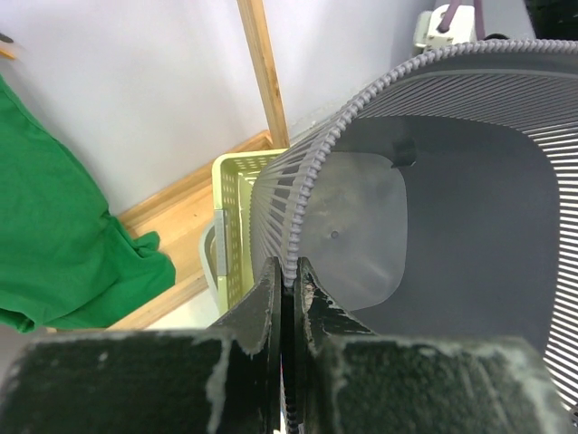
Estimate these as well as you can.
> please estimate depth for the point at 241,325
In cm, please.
7.9cm
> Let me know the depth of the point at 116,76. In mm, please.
564mm
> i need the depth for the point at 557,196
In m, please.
0.216m
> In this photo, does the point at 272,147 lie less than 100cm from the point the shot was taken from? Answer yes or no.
yes
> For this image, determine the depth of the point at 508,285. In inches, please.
9.2in
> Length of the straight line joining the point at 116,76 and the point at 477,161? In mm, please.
555mm
